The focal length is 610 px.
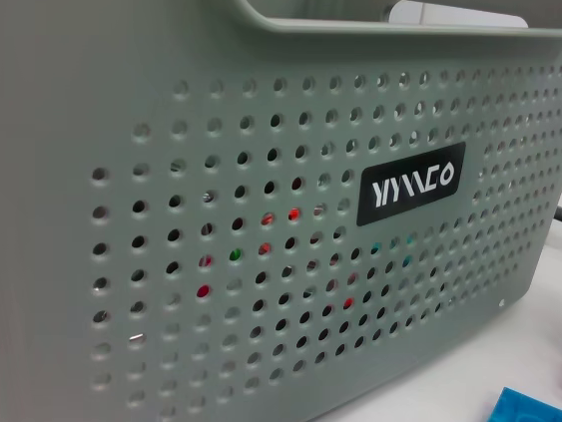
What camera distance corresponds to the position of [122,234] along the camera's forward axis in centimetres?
15.7

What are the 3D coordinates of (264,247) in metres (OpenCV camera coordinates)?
(-0.005, 0.011, 0.188)

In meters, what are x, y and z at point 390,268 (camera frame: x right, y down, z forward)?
(0.042, 0.022, 0.234)

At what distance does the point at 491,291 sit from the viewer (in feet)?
1.001

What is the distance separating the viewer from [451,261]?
0.262 metres

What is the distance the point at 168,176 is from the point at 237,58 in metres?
0.035

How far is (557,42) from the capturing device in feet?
0.838

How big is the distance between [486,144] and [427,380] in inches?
4.47

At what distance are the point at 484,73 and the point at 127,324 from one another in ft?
0.506

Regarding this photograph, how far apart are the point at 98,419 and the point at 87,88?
9.6 centimetres

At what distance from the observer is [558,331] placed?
0.336 m

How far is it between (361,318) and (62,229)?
0.129 metres

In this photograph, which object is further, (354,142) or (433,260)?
(433,260)

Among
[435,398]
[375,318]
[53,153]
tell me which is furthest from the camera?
[435,398]

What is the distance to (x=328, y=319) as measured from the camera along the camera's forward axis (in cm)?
21.9

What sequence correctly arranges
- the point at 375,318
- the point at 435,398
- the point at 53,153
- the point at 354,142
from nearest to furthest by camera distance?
the point at 53,153, the point at 354,142, the point at 375,318, the point at 435,398

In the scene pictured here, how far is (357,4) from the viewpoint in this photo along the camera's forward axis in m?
0.450

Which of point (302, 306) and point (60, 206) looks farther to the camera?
point (302, 306)

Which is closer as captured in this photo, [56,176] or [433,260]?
[56,176]

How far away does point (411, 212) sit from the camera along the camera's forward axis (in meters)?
0.228

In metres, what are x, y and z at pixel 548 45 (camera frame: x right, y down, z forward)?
(0.109, -0.068, 0.250)

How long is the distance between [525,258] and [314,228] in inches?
6.88

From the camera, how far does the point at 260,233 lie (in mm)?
184
